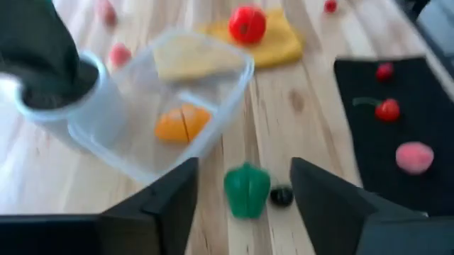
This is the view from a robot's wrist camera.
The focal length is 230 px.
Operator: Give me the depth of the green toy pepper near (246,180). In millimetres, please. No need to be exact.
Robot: 233 mm
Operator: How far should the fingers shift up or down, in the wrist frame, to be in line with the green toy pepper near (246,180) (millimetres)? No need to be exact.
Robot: down by 72 mm
